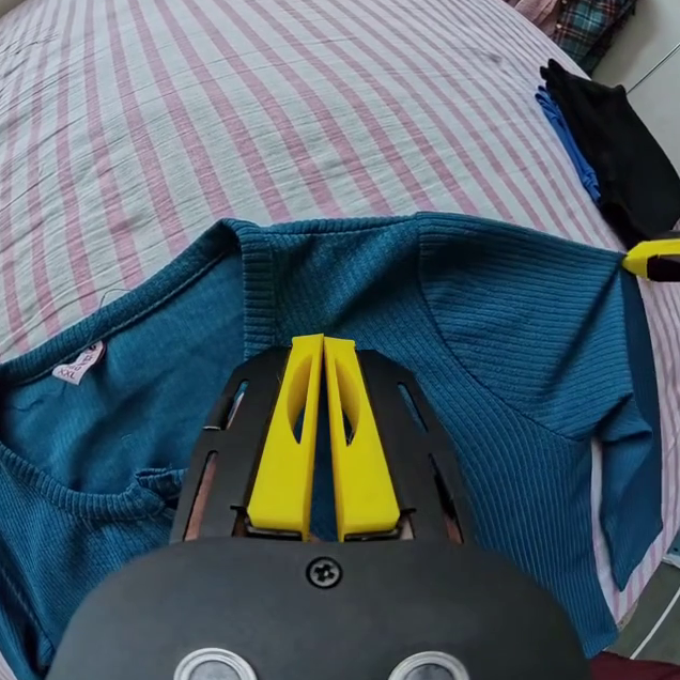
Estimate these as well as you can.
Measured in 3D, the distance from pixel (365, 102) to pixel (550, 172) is 0.244 m.
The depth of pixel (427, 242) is 0.219 m.
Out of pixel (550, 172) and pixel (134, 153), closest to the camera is pixel (134, 153).
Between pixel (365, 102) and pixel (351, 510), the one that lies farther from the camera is pixel (365, 102).
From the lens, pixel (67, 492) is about 0.144 m away.
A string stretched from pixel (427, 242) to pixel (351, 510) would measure 0.203 m.
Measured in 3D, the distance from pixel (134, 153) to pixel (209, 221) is 0.111 m.
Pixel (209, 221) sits 0.203 m from the camera.
